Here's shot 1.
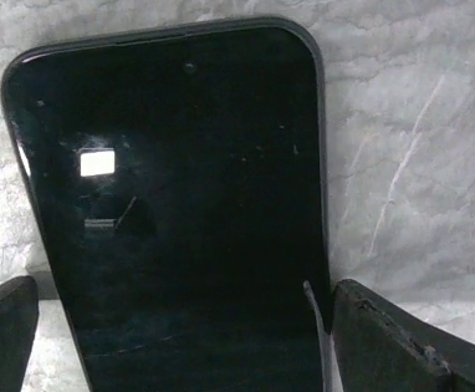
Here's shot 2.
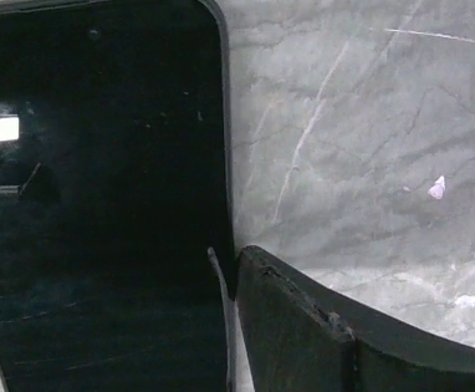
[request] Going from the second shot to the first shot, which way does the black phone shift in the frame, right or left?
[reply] Right.
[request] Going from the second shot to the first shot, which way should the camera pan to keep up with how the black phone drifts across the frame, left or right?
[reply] Right.
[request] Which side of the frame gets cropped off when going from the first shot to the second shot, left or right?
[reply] Left.
